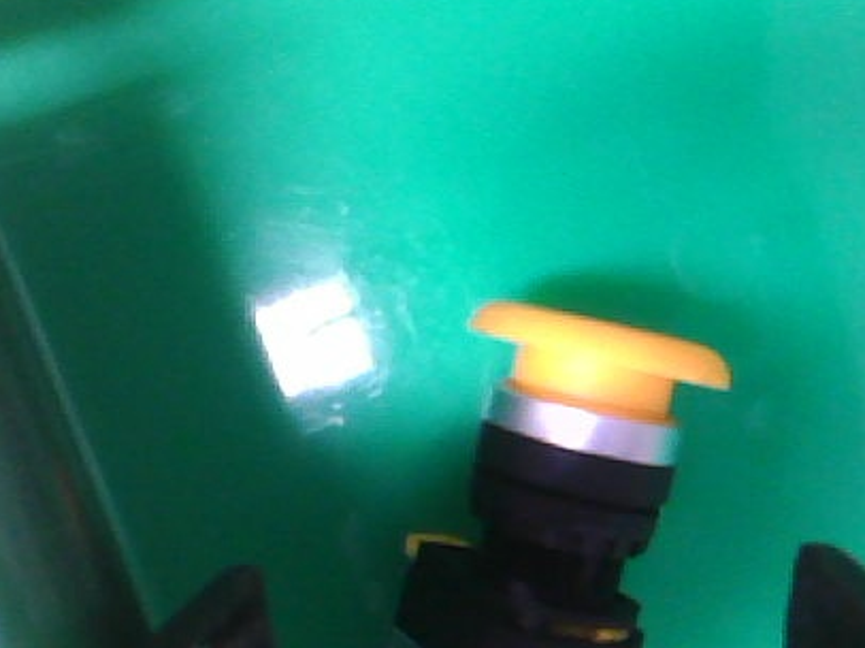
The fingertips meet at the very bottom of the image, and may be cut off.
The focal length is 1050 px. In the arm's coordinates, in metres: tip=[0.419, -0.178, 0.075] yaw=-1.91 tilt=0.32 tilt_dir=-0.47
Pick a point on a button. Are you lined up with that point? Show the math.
Button: at (580, 444)
Spot straight below the gripper: (541, 602)
Error right in the picture: about 0.005 m
Error up in the picture: about 0.019 m
Picture right, in the arm's axes = (cos(yaw), sin(yaw)) = (cos(-1.91), sin(-1.91)) = (-0.333, -0.943)
Picture up, in the arm's axes = (-sin(yaw), cos(yaw)) = (0.943, -0.333)
Move = error right * picture right + error up * picture up = 0.005 * (-0.333, -0.943) + 0.019 * (0.943, -0.333) = (0.016, -0.011) m
Target = tip + move = (0.419, -0.178) + (0.016, -0.011) = (0.435, -0.189) m
Length of the move = sqrt(0.016^2 + (-0.011)^2) = 0.019 m
Lined up (within 0.02 m)? 0.019 < 0.02, so yes
